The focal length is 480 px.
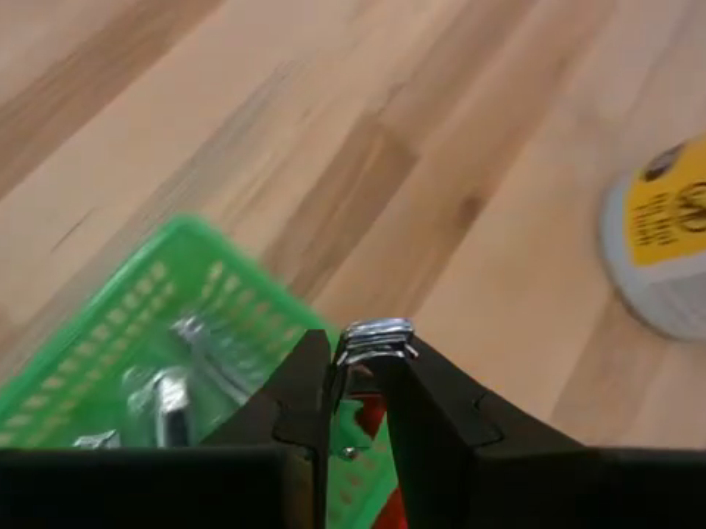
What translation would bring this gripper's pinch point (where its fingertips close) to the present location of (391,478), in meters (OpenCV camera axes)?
(0.011, 0.051, 0.048)

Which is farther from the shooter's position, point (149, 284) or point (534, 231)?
point (534, 231)

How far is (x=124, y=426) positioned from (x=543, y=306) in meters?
0.213

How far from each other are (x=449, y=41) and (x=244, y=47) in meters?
0.122

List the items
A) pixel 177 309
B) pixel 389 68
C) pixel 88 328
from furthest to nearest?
pixel 389 68, pixel 177 309, pixel 88 328

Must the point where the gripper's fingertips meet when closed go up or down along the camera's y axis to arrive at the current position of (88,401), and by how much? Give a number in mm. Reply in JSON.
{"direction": "down", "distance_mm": 33}

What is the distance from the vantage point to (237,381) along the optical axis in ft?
0.645

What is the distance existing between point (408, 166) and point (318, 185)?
52mm

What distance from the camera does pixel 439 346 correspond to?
239mm

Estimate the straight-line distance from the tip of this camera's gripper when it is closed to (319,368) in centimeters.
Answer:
2.8

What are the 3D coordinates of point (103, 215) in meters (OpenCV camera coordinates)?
(-0.110, -0.022, 0.202)

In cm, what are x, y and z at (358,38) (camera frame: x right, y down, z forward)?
(0.3, -12.5, 26.6)

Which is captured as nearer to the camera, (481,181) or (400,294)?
(400,294)

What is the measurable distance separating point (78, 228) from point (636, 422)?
0.296 m

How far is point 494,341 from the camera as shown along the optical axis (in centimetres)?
24.9

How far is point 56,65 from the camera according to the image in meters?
0.210

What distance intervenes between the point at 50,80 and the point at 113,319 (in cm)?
12.8

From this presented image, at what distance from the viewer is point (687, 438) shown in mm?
272

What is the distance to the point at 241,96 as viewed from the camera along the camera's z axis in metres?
0.236

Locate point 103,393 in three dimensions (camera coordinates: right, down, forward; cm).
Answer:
(-9.8, 5.1, 18.0)

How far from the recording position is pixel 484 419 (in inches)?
2.63

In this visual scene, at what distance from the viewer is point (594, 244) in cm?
28.4

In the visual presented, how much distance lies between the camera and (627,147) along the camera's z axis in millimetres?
310

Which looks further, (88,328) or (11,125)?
(11,125)

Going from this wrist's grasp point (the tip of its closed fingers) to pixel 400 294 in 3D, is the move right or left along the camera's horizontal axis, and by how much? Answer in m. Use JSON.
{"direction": "right", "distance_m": 0.021}

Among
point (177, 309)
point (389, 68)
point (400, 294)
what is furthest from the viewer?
point (389, 68)

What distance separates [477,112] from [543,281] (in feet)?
0.338
